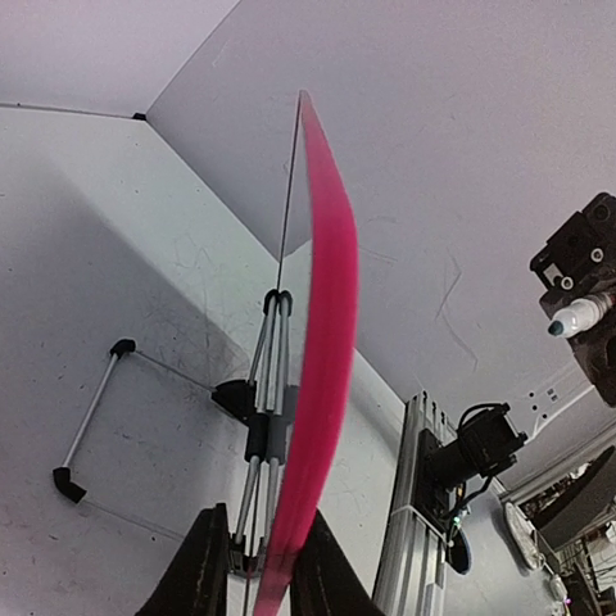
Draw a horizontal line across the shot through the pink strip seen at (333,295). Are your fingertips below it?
Yes.
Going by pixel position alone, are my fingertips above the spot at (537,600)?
Yes.
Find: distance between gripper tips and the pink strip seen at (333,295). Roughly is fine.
0.06 meters.
